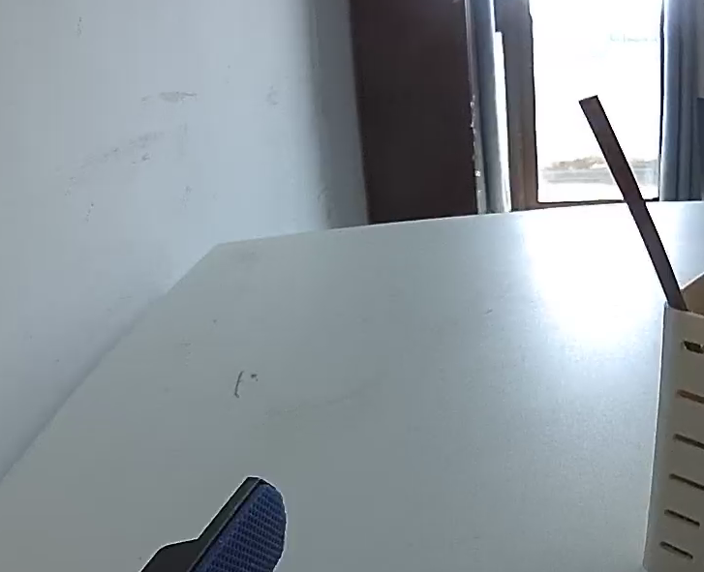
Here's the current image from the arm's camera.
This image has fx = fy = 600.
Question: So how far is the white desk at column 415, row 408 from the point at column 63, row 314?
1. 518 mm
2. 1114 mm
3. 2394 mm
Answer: 1.

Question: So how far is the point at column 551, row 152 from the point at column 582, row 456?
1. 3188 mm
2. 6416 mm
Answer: 1.

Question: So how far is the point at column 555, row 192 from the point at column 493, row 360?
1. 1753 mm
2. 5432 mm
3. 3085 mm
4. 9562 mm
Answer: 3.

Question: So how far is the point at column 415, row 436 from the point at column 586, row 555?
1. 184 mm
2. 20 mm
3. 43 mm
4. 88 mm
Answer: 1.

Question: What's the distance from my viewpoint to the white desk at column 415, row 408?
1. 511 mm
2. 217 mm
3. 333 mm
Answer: 1.

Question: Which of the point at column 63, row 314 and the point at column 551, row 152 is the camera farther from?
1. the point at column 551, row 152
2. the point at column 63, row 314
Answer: 1.

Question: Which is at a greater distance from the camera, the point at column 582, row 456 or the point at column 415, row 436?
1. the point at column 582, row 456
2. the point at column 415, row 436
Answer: 2.

